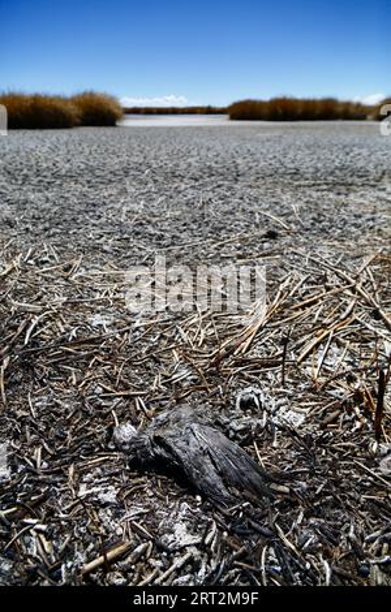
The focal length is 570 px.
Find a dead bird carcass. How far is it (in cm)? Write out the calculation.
Location: (196, 456)
Edges: (121, 425), (271, 494)
Span in pixels = sqrt((271 - 121)^2 + (494 - 425)^2) = 165 px
Physical span ≈ 27.0 cm
Distance = focal length * physical span / span in pixels = 570 * 27.0 / 165 = 93.3 cm
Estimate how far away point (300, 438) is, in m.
0.953
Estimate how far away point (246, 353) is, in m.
1.030
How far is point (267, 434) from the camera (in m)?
0.955
